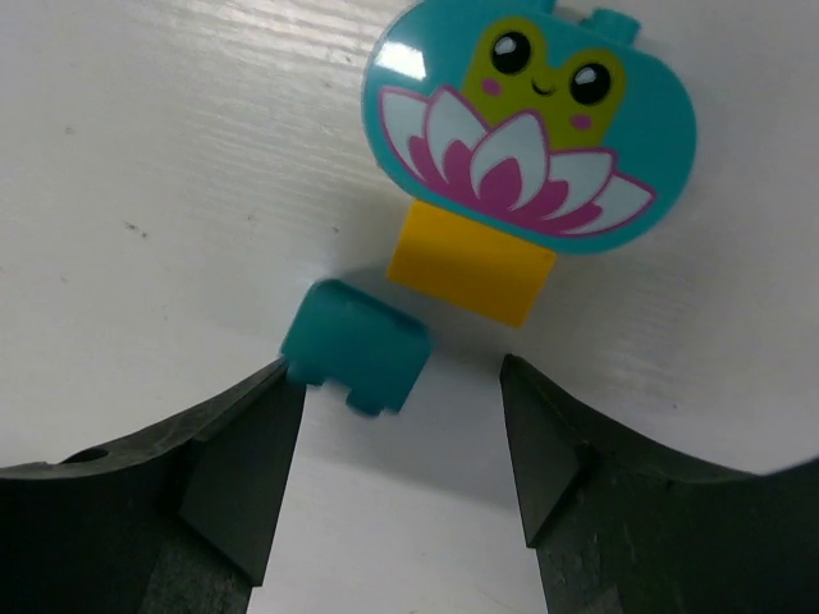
Measured end to end, the yellow block is approximately 3.1 cm.
The z-distance from the camera to the yellow block is 10.7 cm.
